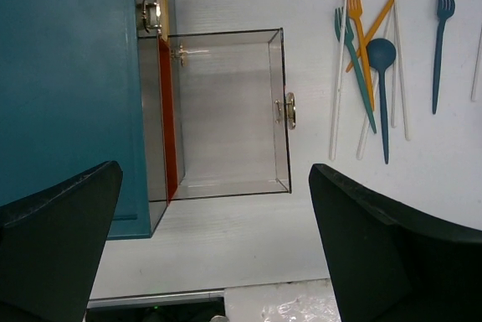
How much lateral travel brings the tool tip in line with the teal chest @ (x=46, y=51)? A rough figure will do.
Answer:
Centering the tool tip on the teal chest @ (x=46, y=51) calls for a sideways translation of 12 centimeters left.
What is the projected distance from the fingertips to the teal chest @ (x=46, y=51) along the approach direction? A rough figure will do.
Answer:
In the gripper's forward direction, the gap from the tips to the teal chest @ (x=46, y=51) measures 10 centimeters.
